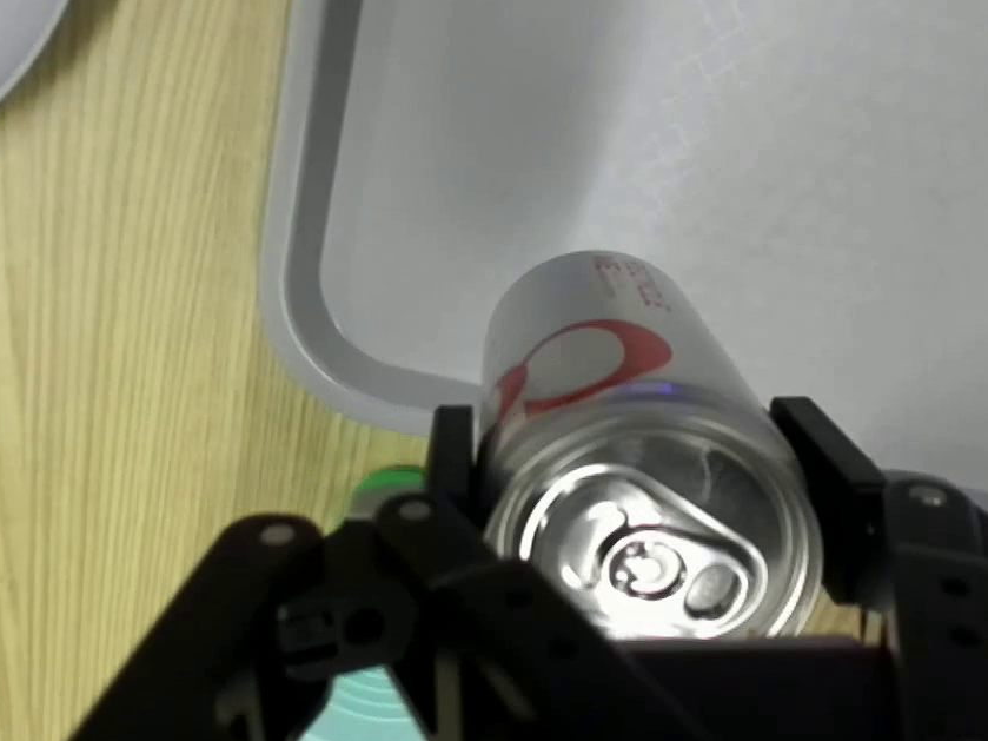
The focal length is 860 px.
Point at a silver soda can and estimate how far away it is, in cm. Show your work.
Position in the image: (642, 488)
Endpoints: (483, 445), (786, 445)
Span in pixels = 786 - 483 = 303 px
Physical span: about 4.9 cm
Depth = focal length * physical span / span in pixels = 860 * 4.9 / 303 = 13.9 cm
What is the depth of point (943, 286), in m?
0.316
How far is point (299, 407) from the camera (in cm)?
35.0
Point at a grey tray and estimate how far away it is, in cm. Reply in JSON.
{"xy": [877, 128], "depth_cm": 29.4}
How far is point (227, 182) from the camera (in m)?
0.312
